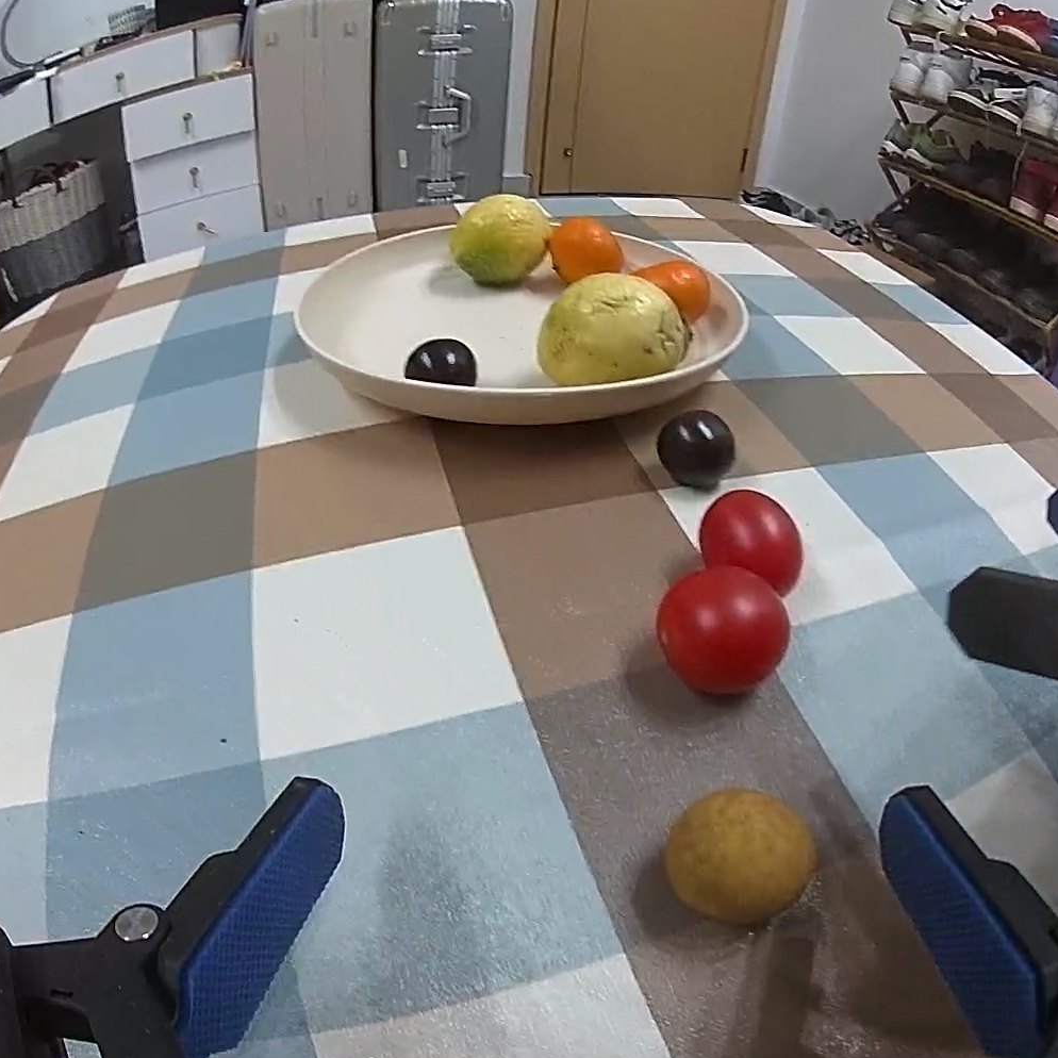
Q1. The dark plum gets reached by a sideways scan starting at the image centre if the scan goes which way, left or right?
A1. right

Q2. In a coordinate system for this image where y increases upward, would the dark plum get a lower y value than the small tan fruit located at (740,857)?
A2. no

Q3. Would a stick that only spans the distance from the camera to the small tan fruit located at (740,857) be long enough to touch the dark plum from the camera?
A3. no

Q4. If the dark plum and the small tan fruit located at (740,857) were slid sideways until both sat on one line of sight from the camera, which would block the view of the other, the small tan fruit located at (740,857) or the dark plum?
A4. the small tan fruit

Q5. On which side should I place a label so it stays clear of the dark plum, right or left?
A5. left

